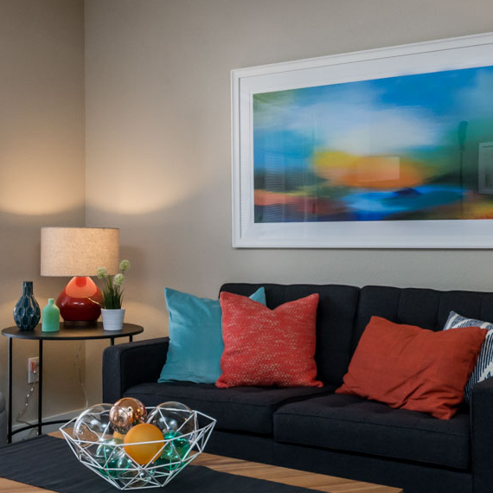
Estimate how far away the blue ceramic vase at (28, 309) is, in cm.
374.2
